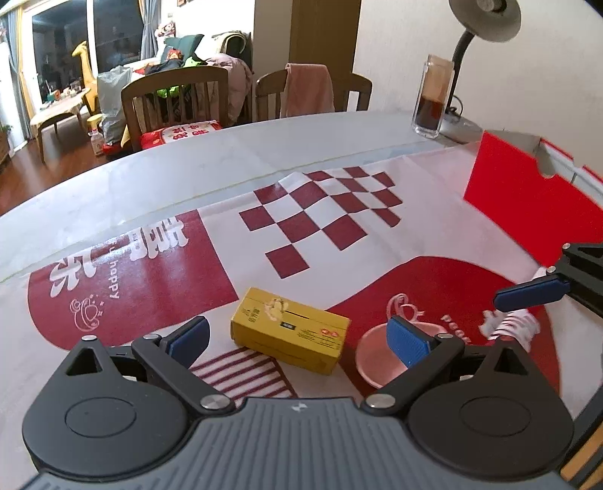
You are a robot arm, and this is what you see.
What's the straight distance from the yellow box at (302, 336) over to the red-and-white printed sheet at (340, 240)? 12 cm
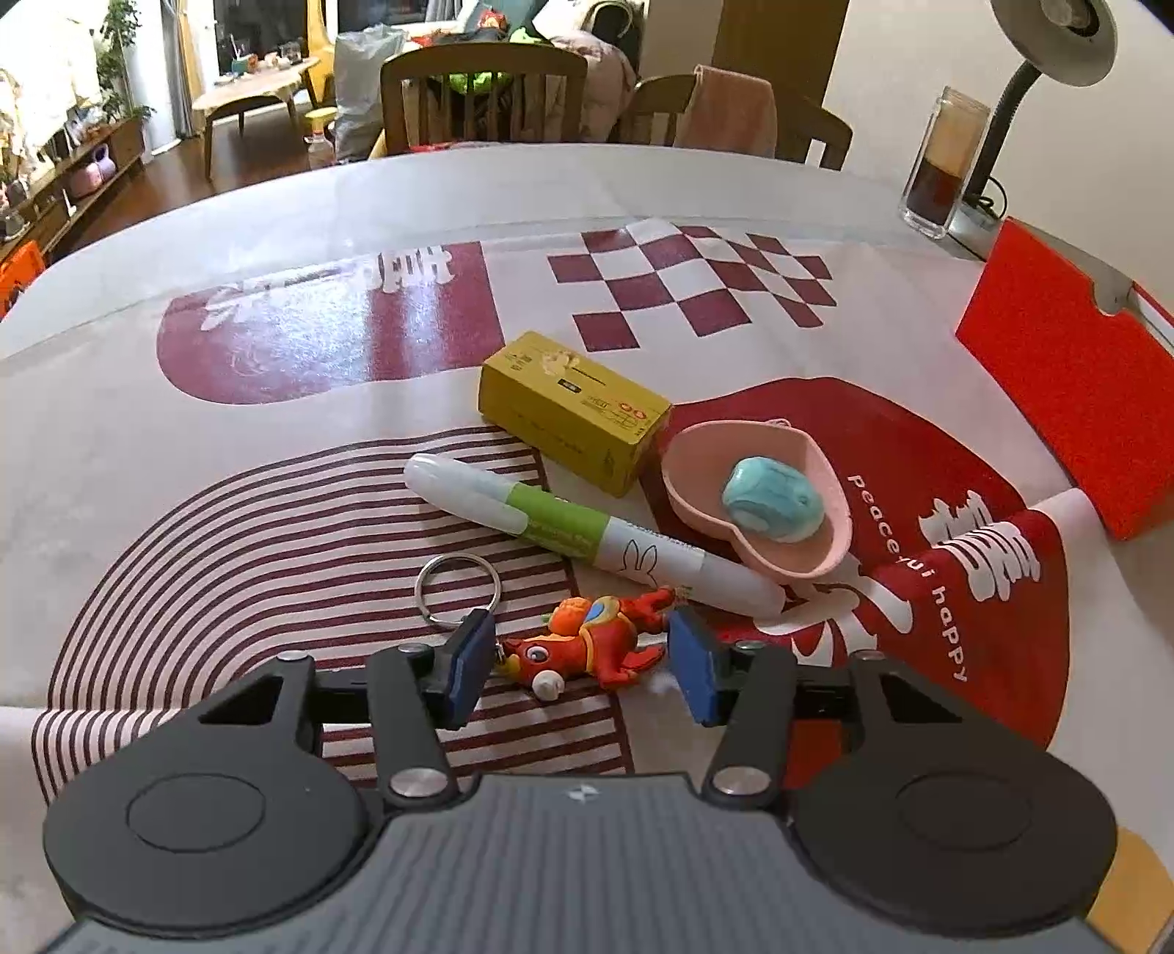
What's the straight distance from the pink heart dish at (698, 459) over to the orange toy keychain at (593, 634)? 9 cm
